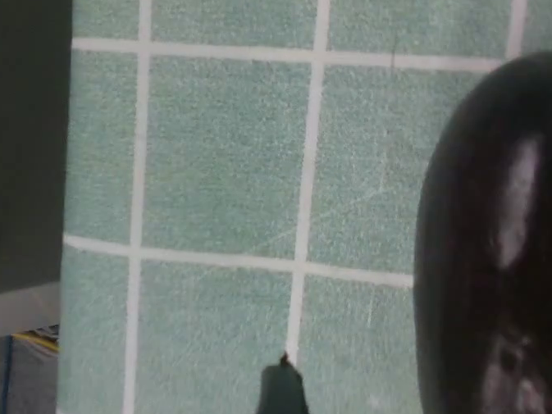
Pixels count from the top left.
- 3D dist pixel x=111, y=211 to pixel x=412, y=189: 7.2 centimetres.
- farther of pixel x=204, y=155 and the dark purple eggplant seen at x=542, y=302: Pixel x=204, y=155.
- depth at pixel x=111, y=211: 18.1 centimetres.
